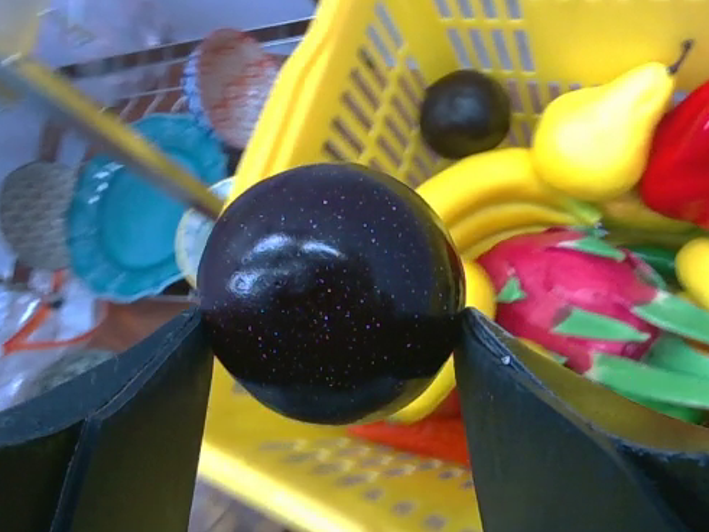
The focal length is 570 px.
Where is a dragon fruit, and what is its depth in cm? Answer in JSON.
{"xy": [572, 305], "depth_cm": 34.9}
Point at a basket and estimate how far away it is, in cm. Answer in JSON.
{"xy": [342, 54], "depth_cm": 32.5}
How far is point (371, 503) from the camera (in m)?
0.25
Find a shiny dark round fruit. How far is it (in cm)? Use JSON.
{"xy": [331, 291], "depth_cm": 12.1}
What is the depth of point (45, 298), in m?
0.68
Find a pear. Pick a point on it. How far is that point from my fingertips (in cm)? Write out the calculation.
Where the fingertips would meet: pixel (333, 317), depth ≈ 14.9 cm
Pear: pixel (602, 132), depth ≈ 33.4 cm
Ahead = object depth - fingertip depth = 33.4 - 14.9 = 18.5 cm
Right of the fingertips ≈ 15.7 cm
Down from the fingertips ≈ -8.7 cm
Straight-line distance = sqrt(ahead^2 + right^2 + down^2) = sqrt(18.5^2 + 15.7^2 + (-8.7)^2) = 25.8 cm
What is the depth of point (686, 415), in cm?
33.0
